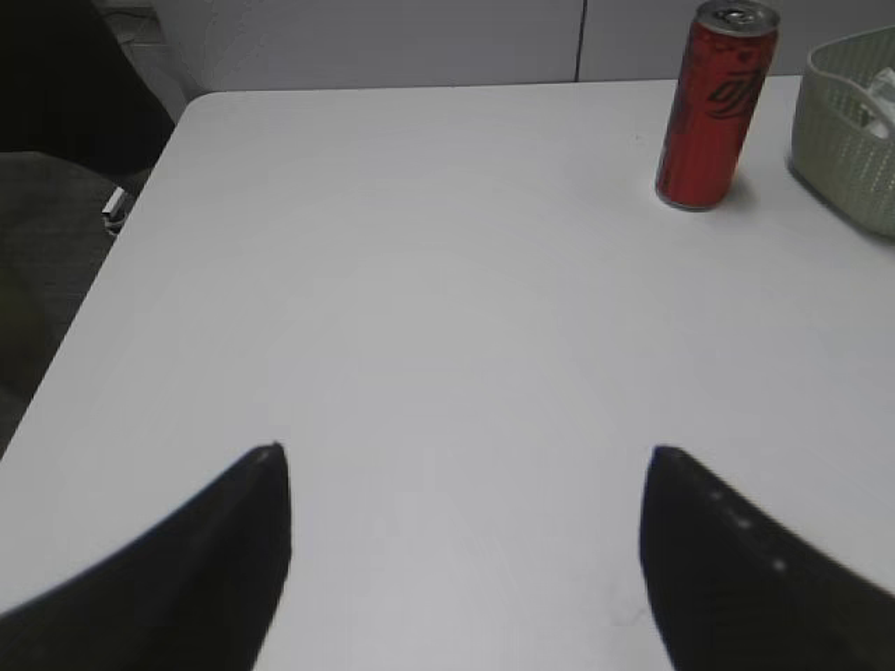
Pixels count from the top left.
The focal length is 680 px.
What distance is the red drink can at <732, 41> from the robot's fingertips, in m?

0.415 meters

